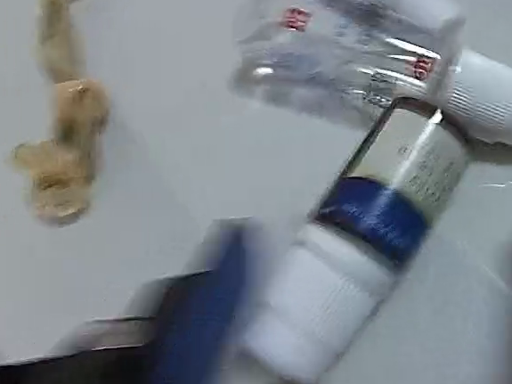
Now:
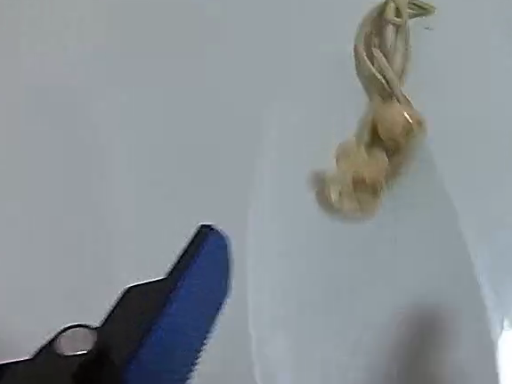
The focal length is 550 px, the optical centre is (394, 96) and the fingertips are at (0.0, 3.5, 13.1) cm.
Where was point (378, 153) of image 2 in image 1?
[62, 144]
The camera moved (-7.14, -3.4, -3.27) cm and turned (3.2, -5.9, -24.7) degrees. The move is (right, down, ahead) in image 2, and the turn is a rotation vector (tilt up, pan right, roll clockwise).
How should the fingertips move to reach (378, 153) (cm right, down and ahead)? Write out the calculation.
Same point in image 1: (62, 144)
Lens distortion: too large to triangulate
Depth by eye ≈ 17.3 cm
Right of the camera = (x - centre x) · depth / focal length = (378 - 394) · 17.3 / 550 = -0.5 cm
Down from the camera = (y - centre y) · depth / focal length = (153 - 96) · 17.3 / 550 = 1.8 cm
From the fingertips = (right, down, depth) - fingertips = (-0.5, 1.8, 17.3) - (0.0, 3.5, 13.1) = (-0.5, -1.7, 4.2) cm
If I closed now, would that point be between the fingertips? no
